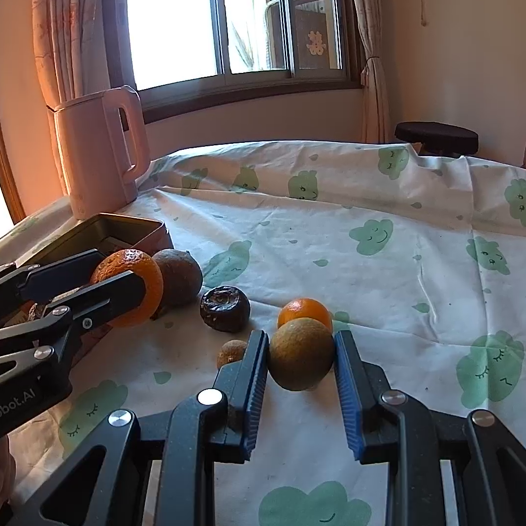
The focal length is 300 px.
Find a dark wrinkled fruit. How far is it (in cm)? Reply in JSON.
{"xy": [226, 308], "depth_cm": 20.5}
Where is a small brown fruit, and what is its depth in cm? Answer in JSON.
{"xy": [232, 352], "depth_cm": 16.9}
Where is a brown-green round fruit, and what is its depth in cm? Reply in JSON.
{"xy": [302, 361], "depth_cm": 10.4}
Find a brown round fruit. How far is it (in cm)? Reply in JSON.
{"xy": [179, 276], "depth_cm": 22.0}
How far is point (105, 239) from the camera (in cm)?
34.2
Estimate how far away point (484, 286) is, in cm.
22.4
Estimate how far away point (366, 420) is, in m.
0.07
